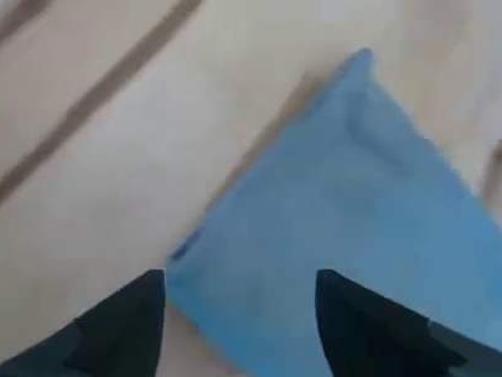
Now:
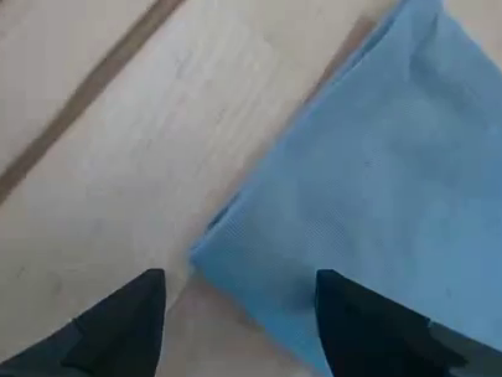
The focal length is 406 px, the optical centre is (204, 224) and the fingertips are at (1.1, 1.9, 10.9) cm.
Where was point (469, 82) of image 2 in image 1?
[395, 140]
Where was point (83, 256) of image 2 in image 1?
[63, 271]
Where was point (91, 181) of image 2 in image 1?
[71, 205]
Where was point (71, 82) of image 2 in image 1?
[57, 114]
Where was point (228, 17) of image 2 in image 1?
[190, 76]
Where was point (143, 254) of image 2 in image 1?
[115, 273]
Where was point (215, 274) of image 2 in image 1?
[181, 298]
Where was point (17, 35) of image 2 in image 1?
[19, 67]
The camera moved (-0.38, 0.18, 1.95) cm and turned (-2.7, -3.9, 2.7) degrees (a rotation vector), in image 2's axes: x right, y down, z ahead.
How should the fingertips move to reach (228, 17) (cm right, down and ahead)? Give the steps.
Same point in image 1: (190, 76)
Lens distortion: small
Corrected for the turn = (190, 76) rotated by (2.7, 3.9, -2.7) degrees = (210, 54)
Parallax in y = 54 - 17 = 37 px
Pixels from centre = 54 - 224 = -170 px
Depth = (focal length * move down - pixels from centre * move ahead) / parallax = (406 * 0.18 - (-170) * 1.95) / 37 = (73.08 - (-331.5)) / 37 = 404.58 / 37 = 10.9 cm
Right of the camera = (x - centre x) * depth / focal length = (228 - 204) * 10.9 / 406 = 0.6 cm
Down from the camera = (y - centre y) * depth / focal length = (17 - 224) * 10.9 / 406 = -5.6 cm
From the fingertips = (right, down, depth) - fingertips = (0.6, -5.6, 10.9) - (1.1, 1.9, 10.9) = (-0.5, -7.5, 0.0) cm
Is that point where the fingertips would close? no
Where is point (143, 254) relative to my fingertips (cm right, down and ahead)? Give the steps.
Same point in image 1: (115, 273)
Lens distortion: small
Corrected for the turn = (115, 273) rotated by (2.7, 3.9, -2.7) degrees = (146, 257)
Parallax in x = 146 - 143 = 3 px, too small to triangulate
Depth ≈ 10.2 cm
Right of the camera = (x - centre x) * depth / focal length = (143 - 204) * 10.2 / 406 = -1.5 cm
Down from the camera = (y - centre y) * depth / focal length = (254 - 224) * 10.2 / 406 = 0.8 cm
From the fingertips = (right, down, depth) - fingertips = (-1.5, 0.8, 10.2) - (1.1, 1.9, 10.9) = (-2.6, -1.1, -0.7) cm
Is that point where the fingertips would close? maybe
